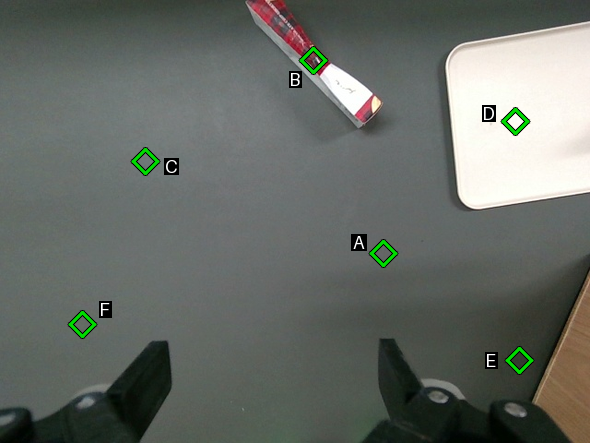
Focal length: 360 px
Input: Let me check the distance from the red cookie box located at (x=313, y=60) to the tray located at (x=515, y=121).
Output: ~349 mm
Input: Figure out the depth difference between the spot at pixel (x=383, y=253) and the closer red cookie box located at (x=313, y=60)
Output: ~103 mm
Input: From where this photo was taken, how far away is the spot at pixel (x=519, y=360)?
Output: ~640 mm
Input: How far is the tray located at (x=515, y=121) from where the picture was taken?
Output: ~584 mm
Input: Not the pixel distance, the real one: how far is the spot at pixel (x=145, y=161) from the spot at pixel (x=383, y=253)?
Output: ~435 mm
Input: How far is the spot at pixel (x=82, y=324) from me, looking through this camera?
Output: ~642 mm
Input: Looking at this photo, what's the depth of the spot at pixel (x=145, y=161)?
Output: ~601 mm
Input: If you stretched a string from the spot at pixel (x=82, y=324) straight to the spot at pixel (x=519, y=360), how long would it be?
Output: ~791 mm
